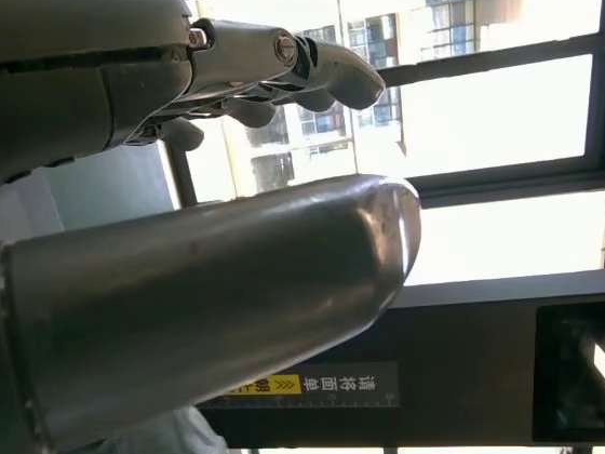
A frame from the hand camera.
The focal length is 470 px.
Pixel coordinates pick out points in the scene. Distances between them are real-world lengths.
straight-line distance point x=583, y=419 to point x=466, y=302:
14.2 cm
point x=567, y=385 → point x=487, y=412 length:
6.5 cm
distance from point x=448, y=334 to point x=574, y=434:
13.6 cm
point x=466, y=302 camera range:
38.0 cm
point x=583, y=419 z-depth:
39.9 cm
